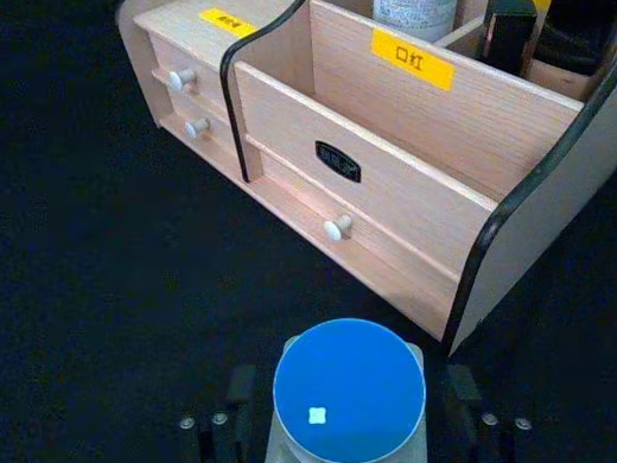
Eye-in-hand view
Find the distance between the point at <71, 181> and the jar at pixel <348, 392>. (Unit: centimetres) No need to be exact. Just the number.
27
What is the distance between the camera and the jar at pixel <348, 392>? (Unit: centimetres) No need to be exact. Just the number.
16
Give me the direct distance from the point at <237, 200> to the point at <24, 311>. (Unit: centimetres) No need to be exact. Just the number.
14
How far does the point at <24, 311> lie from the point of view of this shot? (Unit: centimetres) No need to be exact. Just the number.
27
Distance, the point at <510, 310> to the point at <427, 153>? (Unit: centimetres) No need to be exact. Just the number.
9
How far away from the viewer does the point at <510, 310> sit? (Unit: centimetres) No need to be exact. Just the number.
24
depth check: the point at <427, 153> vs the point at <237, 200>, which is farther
point at <237, 200>
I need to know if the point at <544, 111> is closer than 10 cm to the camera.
no
